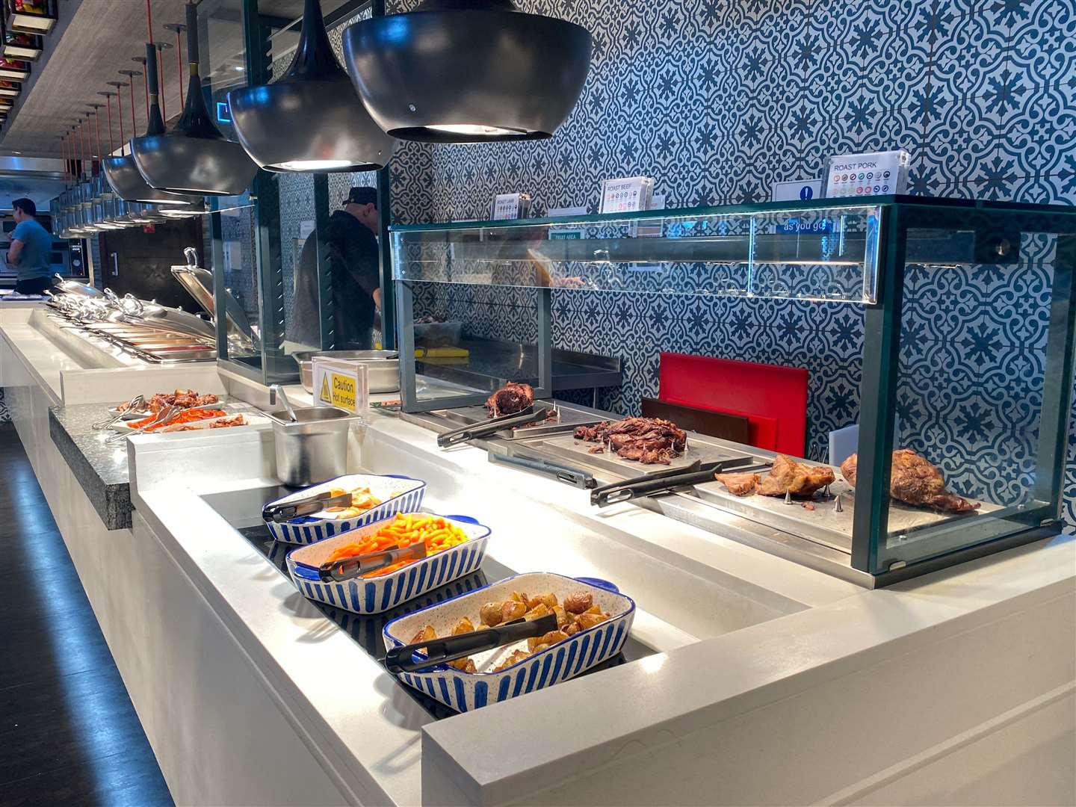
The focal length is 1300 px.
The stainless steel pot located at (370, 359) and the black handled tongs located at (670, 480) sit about 158 centimetres from each other.
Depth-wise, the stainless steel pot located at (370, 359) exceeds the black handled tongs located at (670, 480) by 138 centimetres.
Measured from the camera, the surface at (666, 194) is 458 centimetres away.
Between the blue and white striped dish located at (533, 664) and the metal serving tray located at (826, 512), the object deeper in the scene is the metal serving tray.
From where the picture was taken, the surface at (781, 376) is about 399 centimetres away.
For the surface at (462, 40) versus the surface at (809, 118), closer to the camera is the surface at (462, 40).
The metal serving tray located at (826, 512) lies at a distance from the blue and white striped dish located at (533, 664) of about 61 centimetres.
